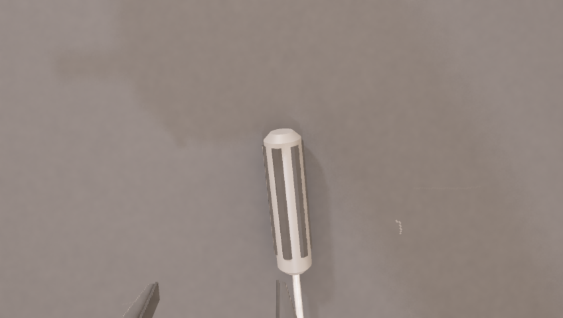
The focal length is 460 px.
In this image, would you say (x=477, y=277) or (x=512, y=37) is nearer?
(x=512, y=37)

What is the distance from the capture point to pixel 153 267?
0.721 feet

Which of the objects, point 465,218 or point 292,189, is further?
point 465,218

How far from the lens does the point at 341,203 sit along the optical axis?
0.21 metres

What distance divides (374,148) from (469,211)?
0.06 m

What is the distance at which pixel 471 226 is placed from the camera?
0.22m

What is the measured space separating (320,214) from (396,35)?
0.281ft

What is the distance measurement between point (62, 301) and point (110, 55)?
0.12m

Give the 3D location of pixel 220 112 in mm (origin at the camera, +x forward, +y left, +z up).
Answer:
(198, 26, 20)

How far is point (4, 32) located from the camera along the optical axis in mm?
186

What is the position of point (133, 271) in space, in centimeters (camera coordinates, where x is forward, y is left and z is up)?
(22.0, 7.0, -5.3)

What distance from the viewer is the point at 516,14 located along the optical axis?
19.0 centimetres

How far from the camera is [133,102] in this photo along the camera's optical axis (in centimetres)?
19.6

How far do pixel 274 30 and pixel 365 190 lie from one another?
3.22 inches

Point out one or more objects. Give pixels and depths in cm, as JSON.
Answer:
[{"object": "screwdriver", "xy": [289, 205], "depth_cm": 19.5}]

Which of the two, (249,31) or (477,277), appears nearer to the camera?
(249,31)

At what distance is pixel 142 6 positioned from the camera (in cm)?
18.5

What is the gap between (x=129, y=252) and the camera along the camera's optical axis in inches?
8.54
